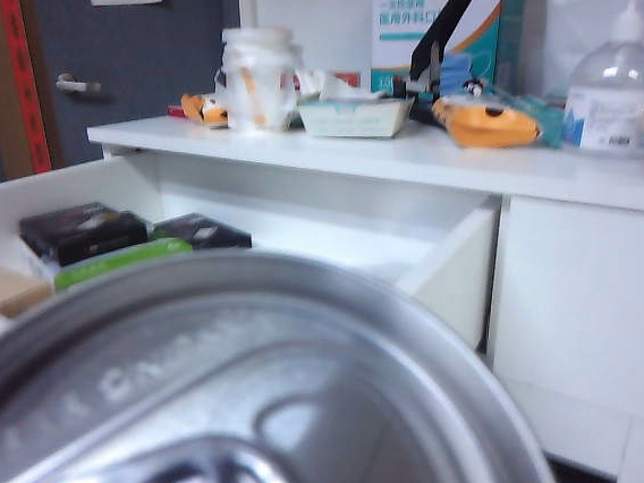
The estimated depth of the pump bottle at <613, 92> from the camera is 47.5 cm.
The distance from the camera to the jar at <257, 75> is 64.1 cm.
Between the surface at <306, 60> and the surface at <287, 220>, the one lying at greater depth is the surface at <306, 60>.
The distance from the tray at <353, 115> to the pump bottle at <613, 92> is 26.9 cm.
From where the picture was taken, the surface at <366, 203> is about 54.1 cm away.
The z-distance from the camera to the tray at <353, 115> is 61.1 cm.
